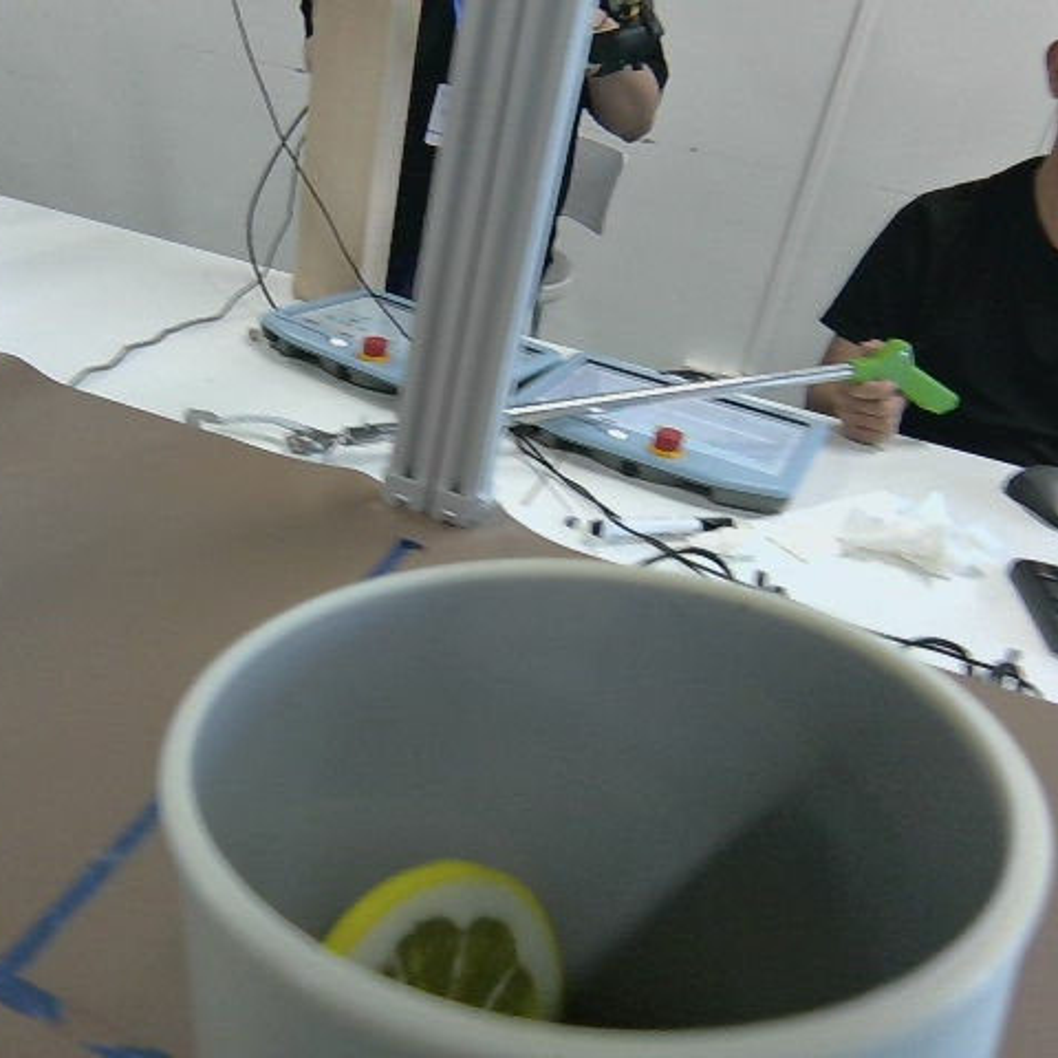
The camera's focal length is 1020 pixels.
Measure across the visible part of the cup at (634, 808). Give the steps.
Real size ≈ 12.2 cm
Edges: (162, 808), (1045, 808)
Apparent size = 1045 - 162 = 883 px
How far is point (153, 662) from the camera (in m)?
0.49
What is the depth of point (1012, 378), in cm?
130.4
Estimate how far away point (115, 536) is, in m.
0.58
